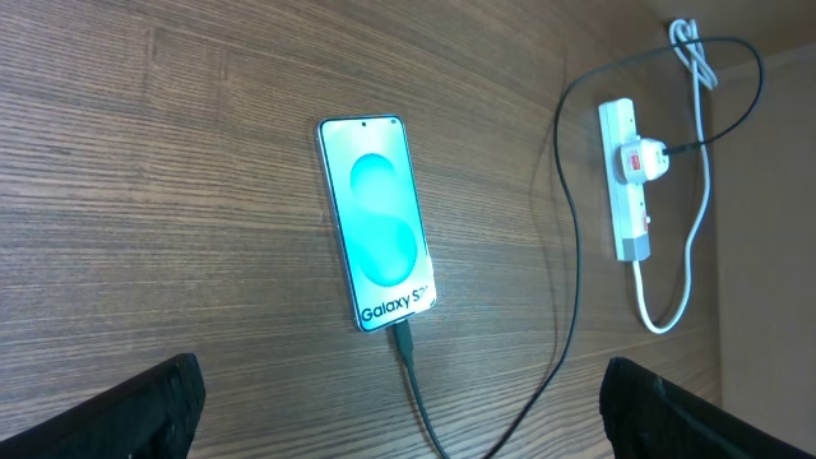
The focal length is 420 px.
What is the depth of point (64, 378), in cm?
18.6
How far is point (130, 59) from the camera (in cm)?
20.8
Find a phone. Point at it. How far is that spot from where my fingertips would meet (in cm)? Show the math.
Where the fingertips would meet: at (405, 377), depth ≈ 9.5 cm
Phone: at (364, 140), depth ≈ 28.4 cm
Forward = object depth - fingertip depth = 28.4 - 9.5 = 18.9 cm
Right of the fingertips ≈ -3.0 cm
Down from the fingertips ≈ -9.5 cm
Straight-line distance = √(forward² + right² + down²) = √(18.9² + (-3.0)² + (-9.5)²) = 21.4 cm
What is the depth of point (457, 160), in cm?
35.3
